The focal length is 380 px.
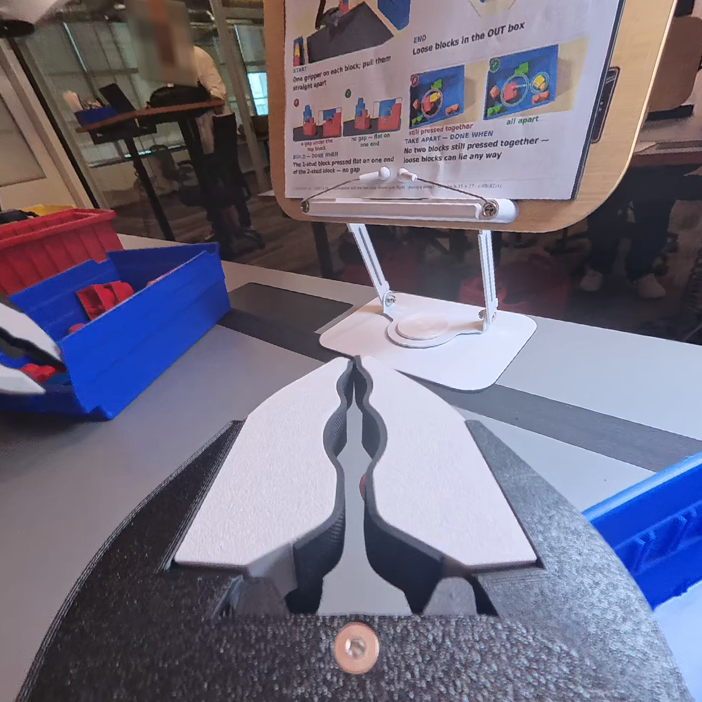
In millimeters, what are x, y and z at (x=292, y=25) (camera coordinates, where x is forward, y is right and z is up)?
(383, -54, 300)

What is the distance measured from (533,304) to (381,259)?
38.64 inches

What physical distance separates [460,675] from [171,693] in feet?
0.117

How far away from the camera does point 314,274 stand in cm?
299.0

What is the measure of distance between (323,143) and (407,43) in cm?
10.6

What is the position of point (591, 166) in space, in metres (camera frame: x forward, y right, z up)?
(0.258, 0.158, 0.119)

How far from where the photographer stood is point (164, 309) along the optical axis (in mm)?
469

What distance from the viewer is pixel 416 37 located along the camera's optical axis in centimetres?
31.3

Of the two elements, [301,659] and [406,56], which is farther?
[406,56]

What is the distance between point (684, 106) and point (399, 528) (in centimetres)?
219.1

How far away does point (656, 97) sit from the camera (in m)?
1.228

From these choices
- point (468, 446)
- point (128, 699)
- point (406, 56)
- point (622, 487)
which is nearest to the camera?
point (128, 699)

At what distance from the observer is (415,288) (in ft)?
7.405

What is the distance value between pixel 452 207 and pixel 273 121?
243mm

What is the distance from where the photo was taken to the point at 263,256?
357.3 cm

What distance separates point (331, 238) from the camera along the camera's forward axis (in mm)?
3533

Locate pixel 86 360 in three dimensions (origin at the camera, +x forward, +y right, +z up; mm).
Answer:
(370, -257, -12)

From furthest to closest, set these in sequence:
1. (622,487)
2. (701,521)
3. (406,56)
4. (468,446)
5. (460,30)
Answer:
(406,56) > (460,30) > (622,487) > (701,521) > (468,446)

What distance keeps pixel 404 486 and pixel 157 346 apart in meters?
0.456

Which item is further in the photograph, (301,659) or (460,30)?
(460,30)

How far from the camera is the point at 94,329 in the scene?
1.234 feet

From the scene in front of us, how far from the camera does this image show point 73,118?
5.222 m

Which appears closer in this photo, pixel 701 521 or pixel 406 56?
pixel 701 521
